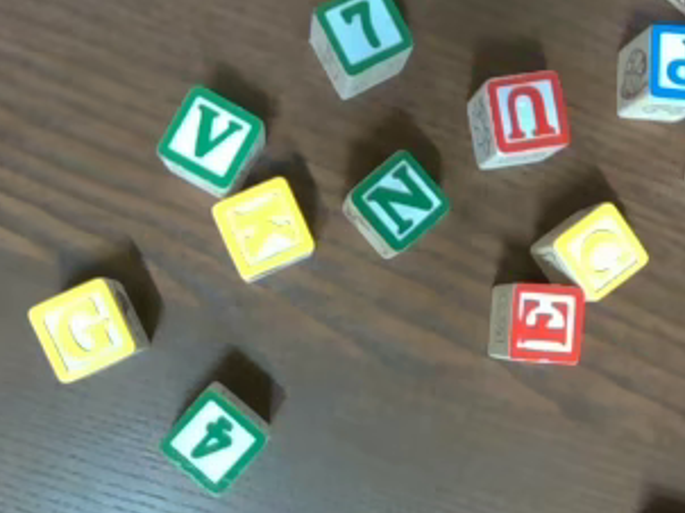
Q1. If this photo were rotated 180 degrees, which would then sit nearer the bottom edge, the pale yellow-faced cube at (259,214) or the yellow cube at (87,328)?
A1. the pale yellow-faced cube

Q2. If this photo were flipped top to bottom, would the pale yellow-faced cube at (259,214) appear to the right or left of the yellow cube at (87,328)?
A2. right

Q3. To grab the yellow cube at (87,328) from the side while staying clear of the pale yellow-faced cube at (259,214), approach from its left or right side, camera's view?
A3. left

